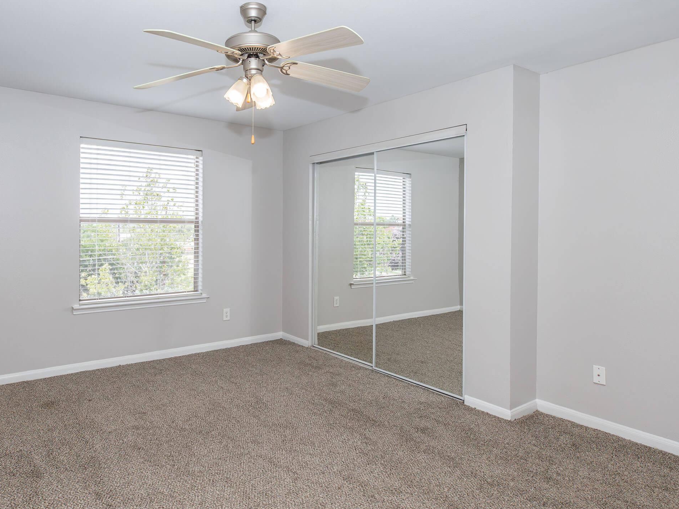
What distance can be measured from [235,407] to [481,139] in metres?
2.55

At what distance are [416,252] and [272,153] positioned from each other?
222 cm

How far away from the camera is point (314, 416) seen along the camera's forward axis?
10.2ft

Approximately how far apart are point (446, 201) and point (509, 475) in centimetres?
194

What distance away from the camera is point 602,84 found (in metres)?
2.88

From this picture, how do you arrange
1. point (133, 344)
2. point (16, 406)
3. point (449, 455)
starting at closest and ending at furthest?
point (449, 455) → point (16, 406) → point (133, 344)

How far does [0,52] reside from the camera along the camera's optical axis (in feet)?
9.60

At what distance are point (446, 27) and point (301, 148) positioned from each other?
2.67 m

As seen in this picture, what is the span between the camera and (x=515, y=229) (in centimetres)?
304

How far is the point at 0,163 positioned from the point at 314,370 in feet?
9.91

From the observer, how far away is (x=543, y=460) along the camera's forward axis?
97.9 inches

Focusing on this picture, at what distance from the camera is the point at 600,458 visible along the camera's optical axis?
2.52 m

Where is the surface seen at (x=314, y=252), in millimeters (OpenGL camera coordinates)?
(-256, 24, -4831)

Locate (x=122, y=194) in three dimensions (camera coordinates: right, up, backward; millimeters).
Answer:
(-1974, 550, -4252)

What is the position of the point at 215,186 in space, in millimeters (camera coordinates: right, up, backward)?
(-1260, 686, -4719)

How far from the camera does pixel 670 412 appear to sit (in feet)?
8.52

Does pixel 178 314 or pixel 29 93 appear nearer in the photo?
pixel 29 93

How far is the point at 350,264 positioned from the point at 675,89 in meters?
2.73

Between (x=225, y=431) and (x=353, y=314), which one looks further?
(x=353, y=314)

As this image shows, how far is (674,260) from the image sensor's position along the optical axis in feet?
8.48

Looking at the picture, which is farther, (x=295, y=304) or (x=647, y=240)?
(x=295, y=304)

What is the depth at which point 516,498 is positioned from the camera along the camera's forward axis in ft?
7.00

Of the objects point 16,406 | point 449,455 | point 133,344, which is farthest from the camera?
point 133,344
